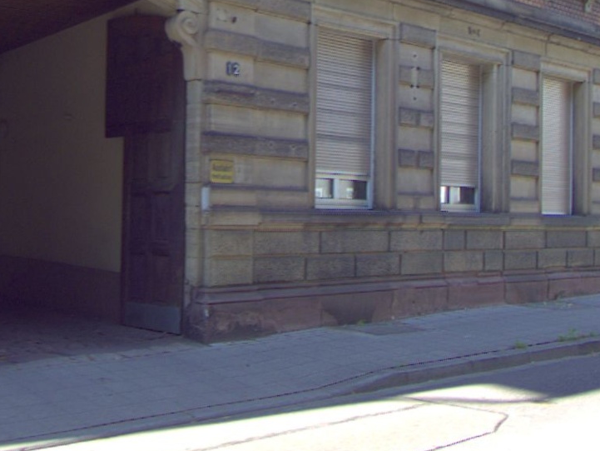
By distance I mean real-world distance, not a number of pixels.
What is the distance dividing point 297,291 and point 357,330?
874 millimetres

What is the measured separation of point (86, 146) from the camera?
10.7 m

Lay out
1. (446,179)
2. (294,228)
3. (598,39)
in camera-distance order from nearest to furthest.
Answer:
(294,228)
(446,179)
(598,39)

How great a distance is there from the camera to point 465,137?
13.1m

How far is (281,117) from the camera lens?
32.1 ft

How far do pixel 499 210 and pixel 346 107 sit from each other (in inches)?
133

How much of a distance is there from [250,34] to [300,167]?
5.58 ft

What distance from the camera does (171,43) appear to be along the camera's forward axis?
29.9ft

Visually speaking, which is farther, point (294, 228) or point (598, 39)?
point (598, 39)

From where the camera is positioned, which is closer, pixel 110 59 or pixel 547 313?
pixel 110 59

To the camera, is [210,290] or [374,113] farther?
[374,113]

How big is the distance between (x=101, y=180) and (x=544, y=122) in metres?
7.94

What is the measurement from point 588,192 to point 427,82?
4867mm

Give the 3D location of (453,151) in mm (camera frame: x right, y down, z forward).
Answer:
(2236, -1079, 12904)

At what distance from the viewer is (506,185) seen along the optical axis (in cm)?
1345

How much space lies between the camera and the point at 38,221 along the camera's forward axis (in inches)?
469

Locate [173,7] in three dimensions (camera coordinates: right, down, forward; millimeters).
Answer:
(-1344, -2228, 8557)

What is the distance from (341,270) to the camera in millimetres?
10638

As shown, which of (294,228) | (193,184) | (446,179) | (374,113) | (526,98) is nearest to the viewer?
(193,184)

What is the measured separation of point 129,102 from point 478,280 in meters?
5.93

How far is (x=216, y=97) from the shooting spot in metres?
8.99

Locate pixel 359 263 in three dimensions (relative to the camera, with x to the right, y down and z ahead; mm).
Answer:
(702, 462, 10818)

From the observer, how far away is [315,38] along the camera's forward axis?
418 inches
